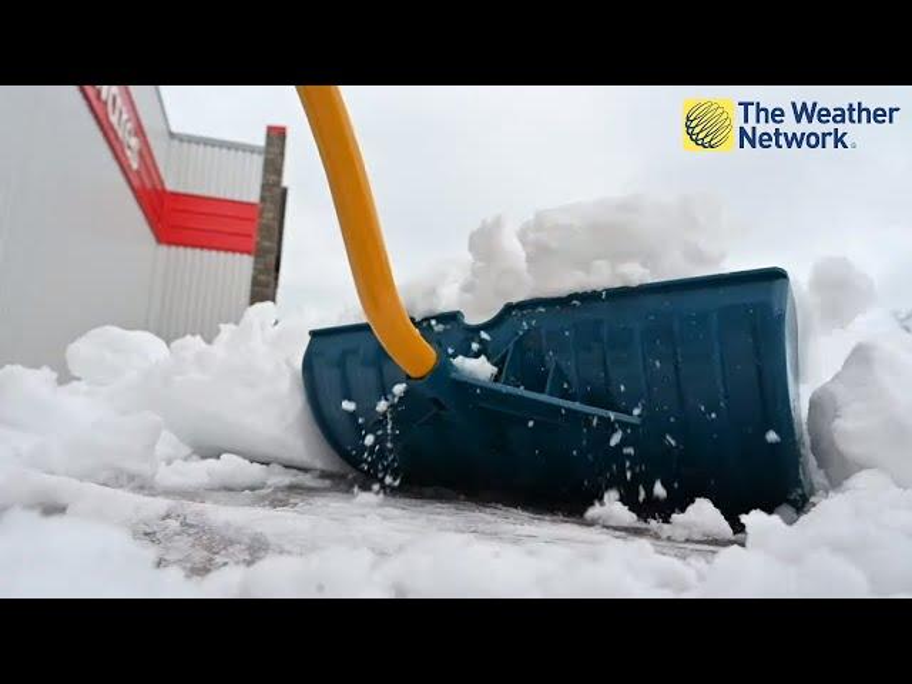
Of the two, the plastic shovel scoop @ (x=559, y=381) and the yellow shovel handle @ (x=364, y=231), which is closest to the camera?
The yellow shovel handle

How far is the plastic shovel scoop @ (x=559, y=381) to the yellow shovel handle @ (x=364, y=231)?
12.2 inches

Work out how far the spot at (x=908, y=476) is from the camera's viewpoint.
31.0 inches

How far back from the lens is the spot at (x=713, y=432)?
34.6 inches

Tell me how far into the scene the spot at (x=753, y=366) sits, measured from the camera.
33.5 inches

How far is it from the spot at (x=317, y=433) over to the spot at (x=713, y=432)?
22.3 inches

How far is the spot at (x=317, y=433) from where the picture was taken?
46.6 inches

